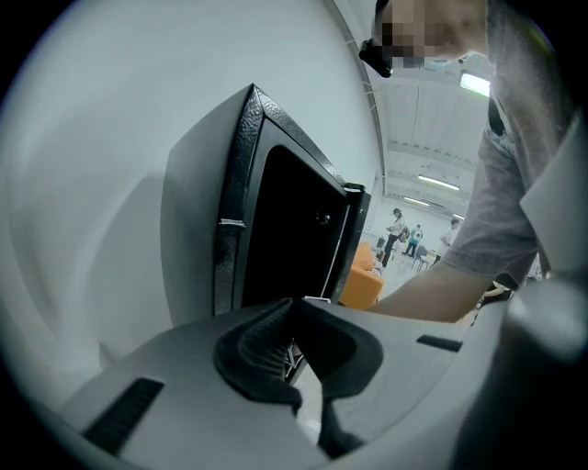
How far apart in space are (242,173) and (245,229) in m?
0.045

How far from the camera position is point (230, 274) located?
11.2cm

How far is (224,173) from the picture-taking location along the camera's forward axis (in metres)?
0.088

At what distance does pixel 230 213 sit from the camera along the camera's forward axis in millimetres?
97

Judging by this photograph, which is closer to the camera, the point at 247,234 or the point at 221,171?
the point at 221,171

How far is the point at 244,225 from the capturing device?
0.359 feet

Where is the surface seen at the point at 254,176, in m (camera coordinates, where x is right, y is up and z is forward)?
(-0.030, 0.045, 0.104)

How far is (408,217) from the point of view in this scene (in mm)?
4194

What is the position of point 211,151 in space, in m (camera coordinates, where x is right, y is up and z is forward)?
(-0.055, 0.057, 0.079)

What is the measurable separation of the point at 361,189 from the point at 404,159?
145.10 inches

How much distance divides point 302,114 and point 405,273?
4.055m

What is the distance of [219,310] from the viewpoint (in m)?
0.115

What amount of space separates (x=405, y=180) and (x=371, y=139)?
2.686 meters

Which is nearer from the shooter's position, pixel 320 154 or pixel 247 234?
pixel 247 234

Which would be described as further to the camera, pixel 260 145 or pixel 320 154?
pixel 320 154

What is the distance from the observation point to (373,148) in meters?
2.010

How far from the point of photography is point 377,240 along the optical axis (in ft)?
9.090
